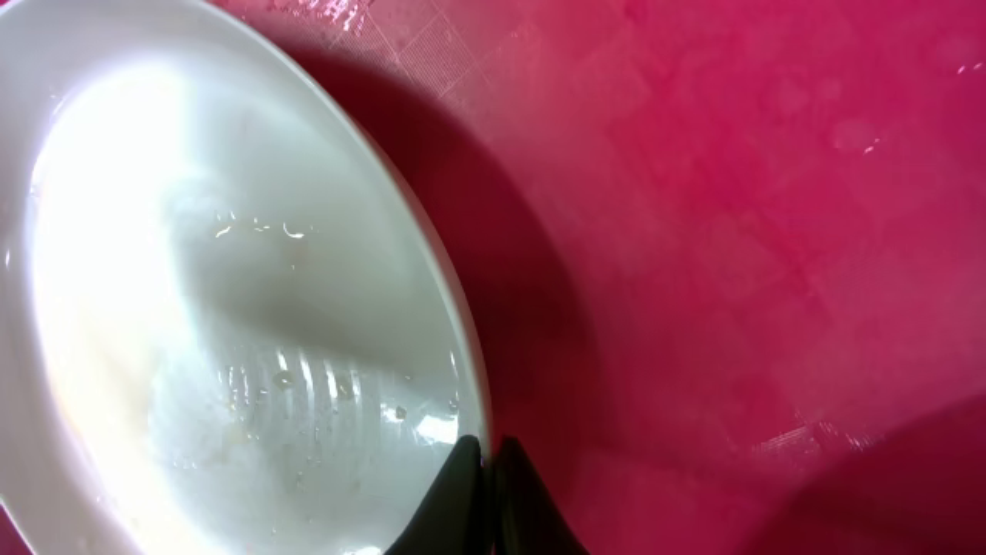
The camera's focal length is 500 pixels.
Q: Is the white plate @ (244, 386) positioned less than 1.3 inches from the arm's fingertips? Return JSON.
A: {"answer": false}
